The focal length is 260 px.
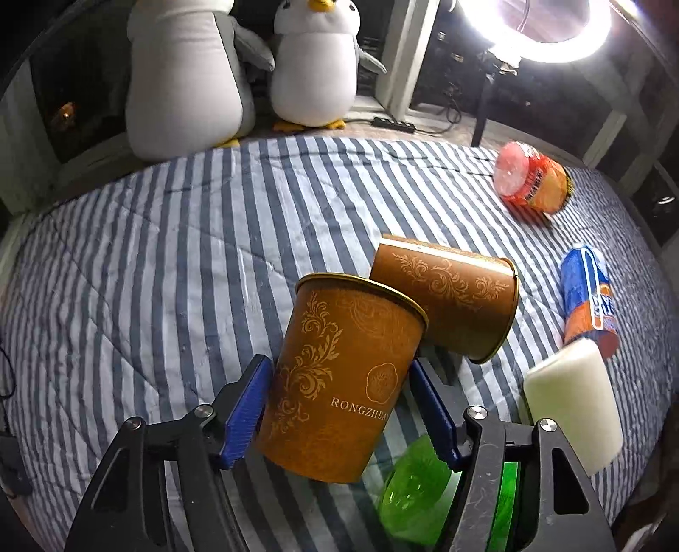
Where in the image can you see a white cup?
(573,408)

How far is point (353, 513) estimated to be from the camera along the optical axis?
11.5 cm

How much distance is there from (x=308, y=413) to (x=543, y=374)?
161 millimetres

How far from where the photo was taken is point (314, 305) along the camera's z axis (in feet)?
0.347

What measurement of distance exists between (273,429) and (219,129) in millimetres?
315

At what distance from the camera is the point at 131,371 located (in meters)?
0.135

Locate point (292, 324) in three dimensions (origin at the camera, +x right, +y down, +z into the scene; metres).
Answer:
(-0.021, 0.015, 0.113)

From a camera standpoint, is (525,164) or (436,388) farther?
(525,164)

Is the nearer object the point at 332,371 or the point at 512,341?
the point at 332,371

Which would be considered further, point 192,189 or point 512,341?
point 192,189

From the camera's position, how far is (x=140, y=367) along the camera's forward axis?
13.9 centimetres

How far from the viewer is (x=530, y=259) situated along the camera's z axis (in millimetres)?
241

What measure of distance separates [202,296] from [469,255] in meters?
0.183

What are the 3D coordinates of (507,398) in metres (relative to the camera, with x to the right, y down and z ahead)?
(0.131, 0.086, 0.163)

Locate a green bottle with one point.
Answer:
(420, 501)

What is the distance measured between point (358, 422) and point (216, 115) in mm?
325

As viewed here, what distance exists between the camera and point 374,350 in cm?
9.8

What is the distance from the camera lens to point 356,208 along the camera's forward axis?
234 millimetres

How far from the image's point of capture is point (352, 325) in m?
0.098
